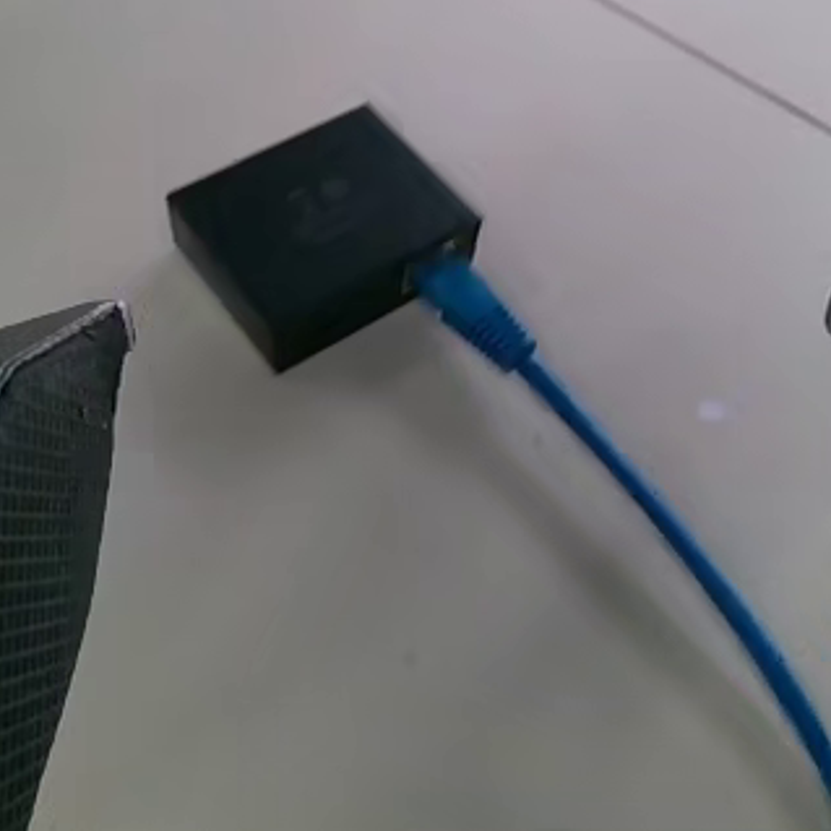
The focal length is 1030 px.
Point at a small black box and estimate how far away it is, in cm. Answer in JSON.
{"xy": [308, 233], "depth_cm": 21.2}
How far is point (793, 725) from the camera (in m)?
0.170
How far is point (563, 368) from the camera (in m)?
0.216
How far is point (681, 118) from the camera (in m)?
0.275
